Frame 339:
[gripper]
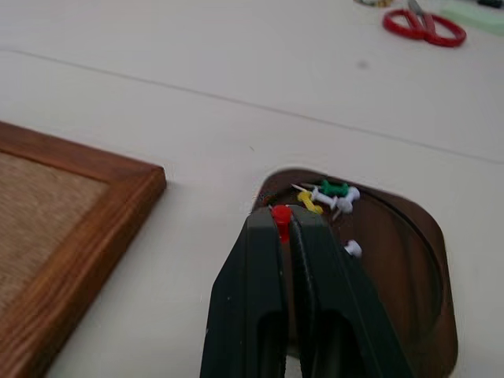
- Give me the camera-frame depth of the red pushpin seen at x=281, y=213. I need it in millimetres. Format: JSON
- {"result_mm": 91}
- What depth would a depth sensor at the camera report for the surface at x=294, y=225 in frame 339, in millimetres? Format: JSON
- {"result_mm": 82}
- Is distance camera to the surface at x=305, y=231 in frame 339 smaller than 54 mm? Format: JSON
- {"result": false}
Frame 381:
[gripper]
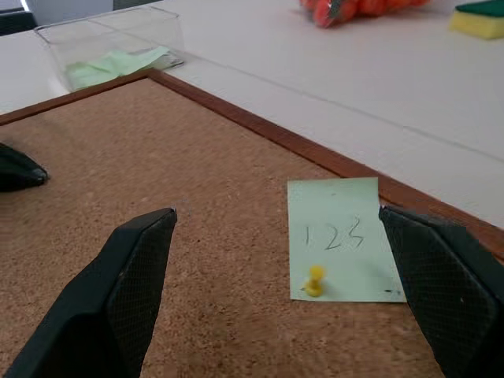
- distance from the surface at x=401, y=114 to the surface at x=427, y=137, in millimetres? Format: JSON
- {"result_mm": 39}
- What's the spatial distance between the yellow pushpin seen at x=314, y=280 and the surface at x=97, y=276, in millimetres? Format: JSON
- {"result_mm": 86}
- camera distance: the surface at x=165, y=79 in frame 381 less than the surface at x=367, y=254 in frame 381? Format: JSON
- {"result": false}
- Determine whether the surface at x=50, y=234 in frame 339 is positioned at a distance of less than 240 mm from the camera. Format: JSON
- {"result": true}
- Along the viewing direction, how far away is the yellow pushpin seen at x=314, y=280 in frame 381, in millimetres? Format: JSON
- {"result_mm": 125}
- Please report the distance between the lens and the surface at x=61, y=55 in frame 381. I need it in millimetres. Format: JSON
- {"result_mm": 305}
